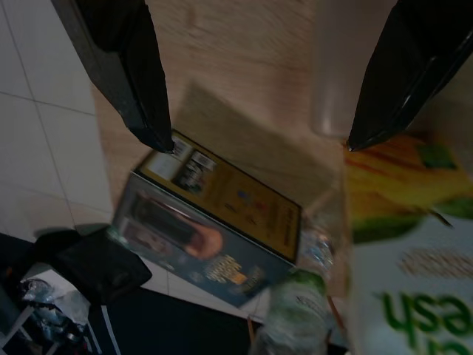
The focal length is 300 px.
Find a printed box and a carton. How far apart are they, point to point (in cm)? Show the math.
Printed box: pixel (215, 222), depth: about 22.1 cm
Carton: pixel (403, 245), depth: about 14.0 cm
Offset across the image: about 9.4 cm
Depth offset = 22.1 - 14.0 = 8.1 cm
Total distance = sqrt(offset across the image^2 + depth offset^2) = sqrt(9.4^2 + 8.1^2) = 12.4 cm
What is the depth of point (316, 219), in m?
0.286
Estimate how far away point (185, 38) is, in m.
0.210
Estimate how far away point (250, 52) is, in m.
0.205
